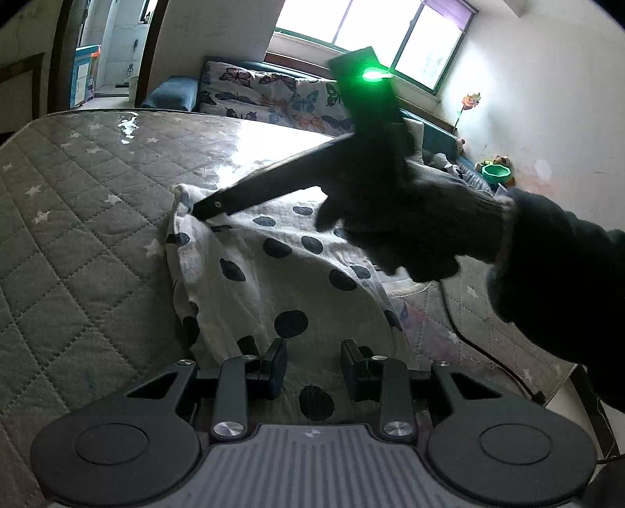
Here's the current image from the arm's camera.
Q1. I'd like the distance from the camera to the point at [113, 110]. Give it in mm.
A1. Roughly 442 mm.

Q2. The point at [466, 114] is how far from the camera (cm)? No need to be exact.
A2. Roughly 248 cm from the viewpoint.

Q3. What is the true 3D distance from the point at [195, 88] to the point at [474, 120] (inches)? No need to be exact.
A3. My estimate is 105 in.

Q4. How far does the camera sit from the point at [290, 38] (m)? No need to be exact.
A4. Somewhere near 1.99 m.

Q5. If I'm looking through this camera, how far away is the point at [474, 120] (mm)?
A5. I'd estimate 2405 mm.

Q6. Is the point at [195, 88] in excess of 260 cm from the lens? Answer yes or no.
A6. no

